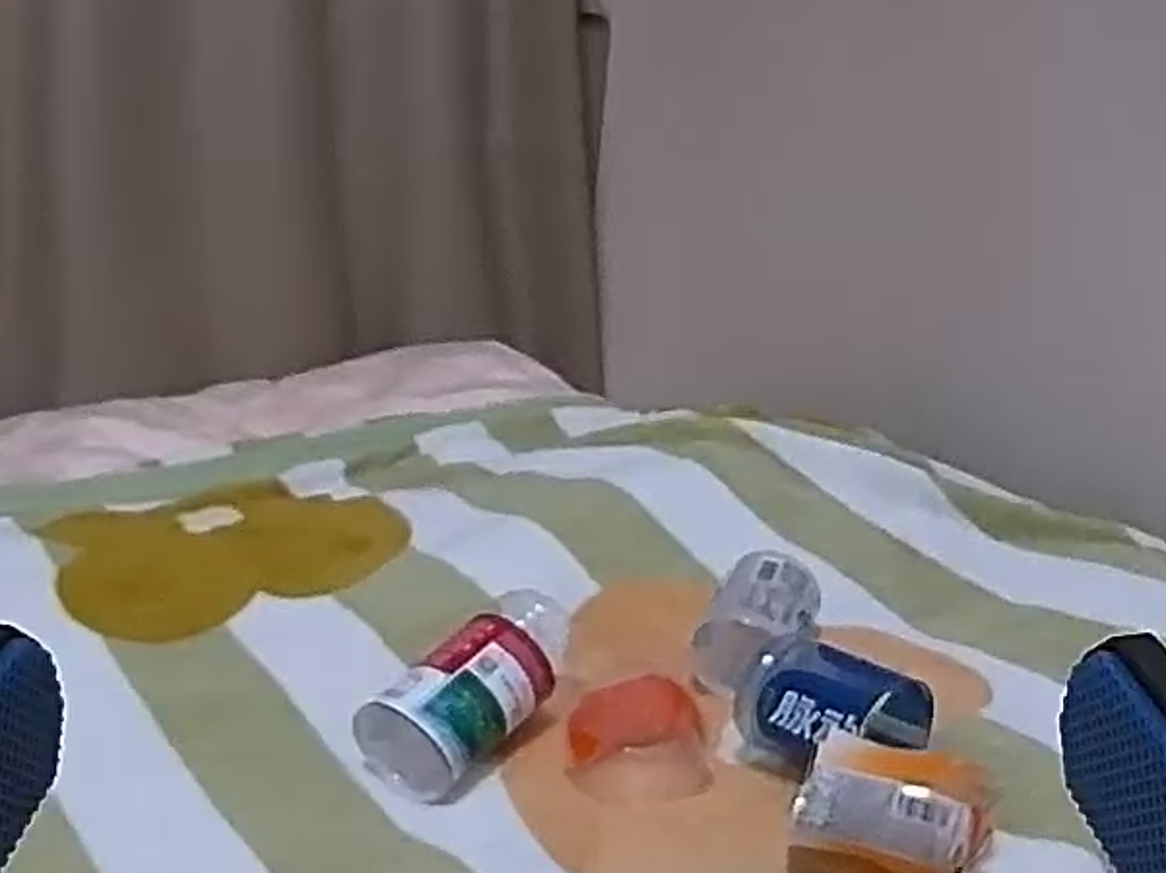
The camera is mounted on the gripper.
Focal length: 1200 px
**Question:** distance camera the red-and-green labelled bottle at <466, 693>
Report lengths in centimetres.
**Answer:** 58.0 centimetres.

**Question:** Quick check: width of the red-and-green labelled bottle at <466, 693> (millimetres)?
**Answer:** Best guess: 63 millimetres.

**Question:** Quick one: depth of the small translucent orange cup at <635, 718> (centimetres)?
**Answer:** It's roughly 60.7 centimetres from the lens.

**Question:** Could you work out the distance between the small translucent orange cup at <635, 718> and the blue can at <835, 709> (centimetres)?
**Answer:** Somewhere around 11.5 centimetres.

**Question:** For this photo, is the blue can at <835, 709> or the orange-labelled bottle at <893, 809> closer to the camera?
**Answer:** Pretty sure it's the orange-labelled bottle.

